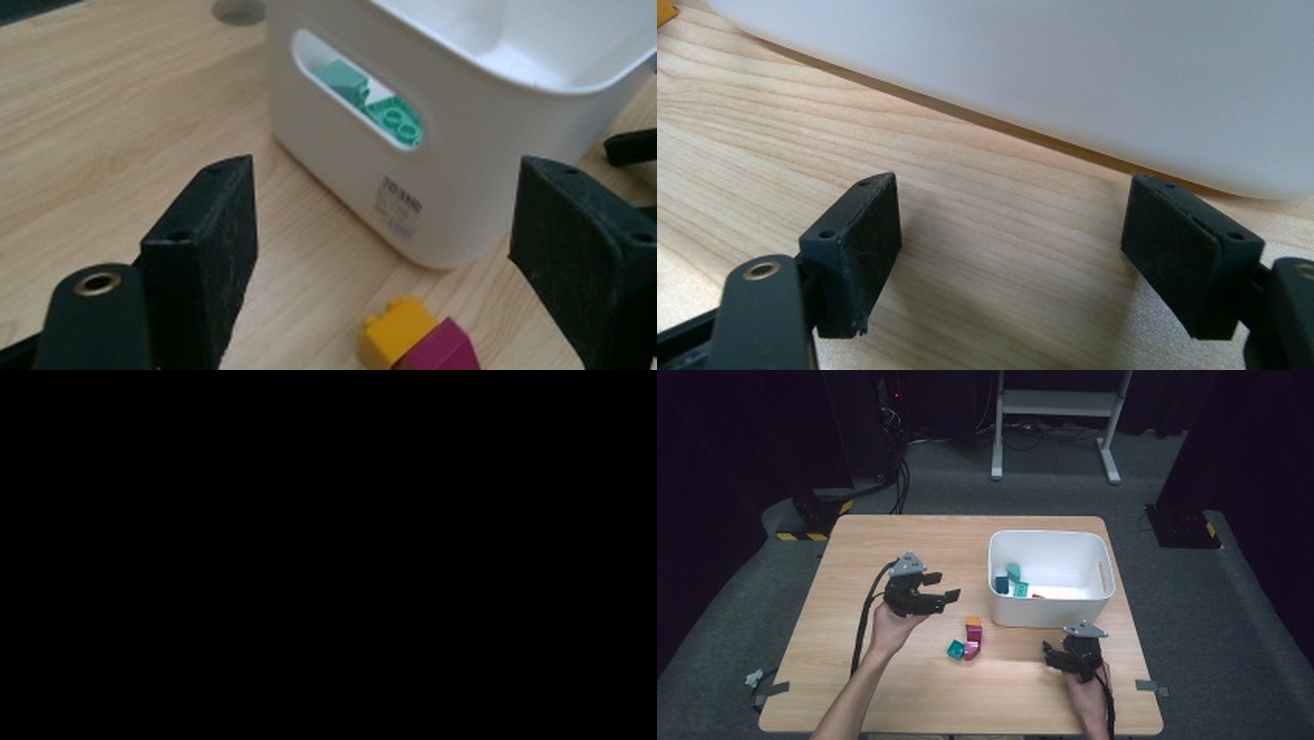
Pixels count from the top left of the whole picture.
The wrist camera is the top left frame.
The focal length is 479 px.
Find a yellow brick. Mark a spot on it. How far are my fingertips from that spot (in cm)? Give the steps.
Where the fingertips would meet: pixel (379, 197), depth: about 11.4 cm
Yellow brick: pixel (398, 331), depth: about 22.1 cm
Forward = object depth - fingertip depth = 22.1 - 11.4 = 10.7 cm
Right of the fingertips: about 1.8 cm
Down from the fingertips: about 6.9 cm
Distance = sqrt(forward^2 + right^2 + down^2) = sqrt(10.7^2 + 1.8^2 + 6.9^2) = 12.9 cm
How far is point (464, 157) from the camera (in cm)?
19.3
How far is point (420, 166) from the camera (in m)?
0.214
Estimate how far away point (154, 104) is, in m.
0.337
